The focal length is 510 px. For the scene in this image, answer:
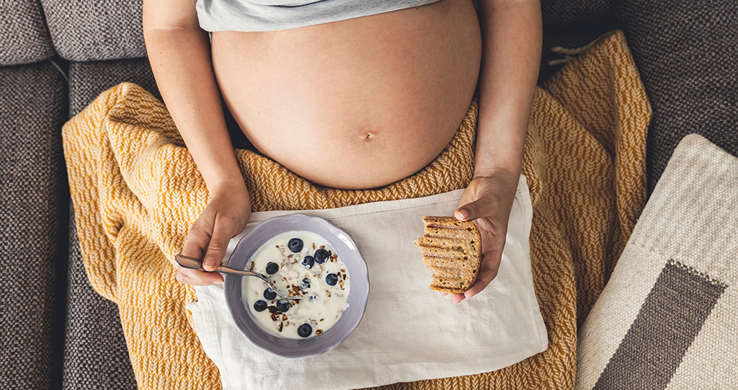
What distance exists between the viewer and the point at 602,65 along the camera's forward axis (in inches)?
45.5

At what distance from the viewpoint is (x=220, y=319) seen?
83 centimetres

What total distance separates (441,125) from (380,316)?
1.13ft

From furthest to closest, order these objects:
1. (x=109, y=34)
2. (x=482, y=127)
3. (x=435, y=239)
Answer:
(x=109, y=34) > (x=482, y=127) > (x=435, y=239)

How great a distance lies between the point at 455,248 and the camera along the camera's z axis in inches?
31.1

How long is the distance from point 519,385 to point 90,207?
0.95 metres

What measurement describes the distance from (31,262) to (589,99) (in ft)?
4.17

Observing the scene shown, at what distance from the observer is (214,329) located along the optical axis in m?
0.83

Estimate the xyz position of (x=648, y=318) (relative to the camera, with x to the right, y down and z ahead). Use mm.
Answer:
(490, 218, 903)

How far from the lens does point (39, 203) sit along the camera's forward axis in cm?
113

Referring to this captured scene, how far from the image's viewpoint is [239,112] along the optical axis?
0.91m

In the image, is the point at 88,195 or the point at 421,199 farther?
the point at 88,195

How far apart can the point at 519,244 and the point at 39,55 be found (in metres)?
1.18

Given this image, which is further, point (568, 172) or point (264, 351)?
point (568, 172)

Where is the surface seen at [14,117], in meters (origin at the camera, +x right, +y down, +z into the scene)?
(-0.82, -0.18, 1.19)

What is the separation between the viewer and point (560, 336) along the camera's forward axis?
0.97 m

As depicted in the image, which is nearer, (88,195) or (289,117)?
(289,117)

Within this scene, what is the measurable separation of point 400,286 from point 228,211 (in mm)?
314

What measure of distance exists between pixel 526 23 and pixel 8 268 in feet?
3.78

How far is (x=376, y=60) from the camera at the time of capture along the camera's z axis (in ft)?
2.68

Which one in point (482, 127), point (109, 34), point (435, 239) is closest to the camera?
point (435, 239)

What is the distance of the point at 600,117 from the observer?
46.3 inches

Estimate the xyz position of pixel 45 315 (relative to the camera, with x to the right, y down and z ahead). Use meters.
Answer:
(-0.67, 0.25, 1.07)
